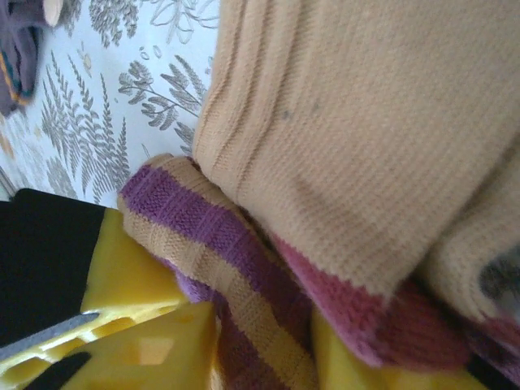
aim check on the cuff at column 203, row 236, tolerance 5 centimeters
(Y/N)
Y
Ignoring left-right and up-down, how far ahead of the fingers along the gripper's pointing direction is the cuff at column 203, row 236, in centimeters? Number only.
1.1
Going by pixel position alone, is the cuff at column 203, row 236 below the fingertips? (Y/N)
N
